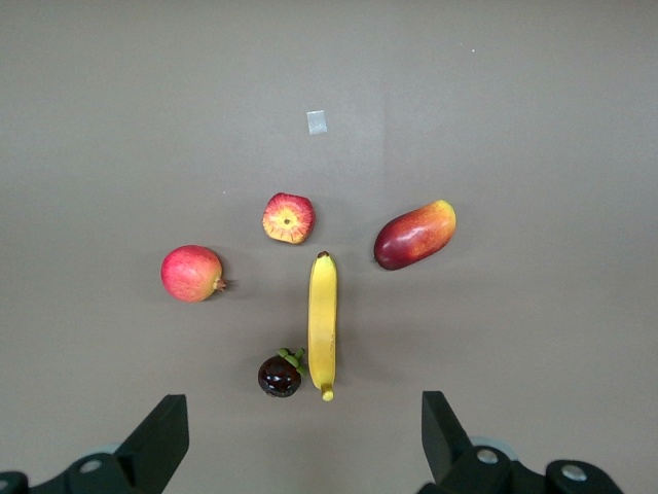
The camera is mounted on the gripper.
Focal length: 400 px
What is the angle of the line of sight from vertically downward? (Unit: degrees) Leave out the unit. 8
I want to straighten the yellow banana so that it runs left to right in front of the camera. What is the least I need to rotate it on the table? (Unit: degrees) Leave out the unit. 89
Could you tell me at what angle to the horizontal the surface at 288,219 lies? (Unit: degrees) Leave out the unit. 4
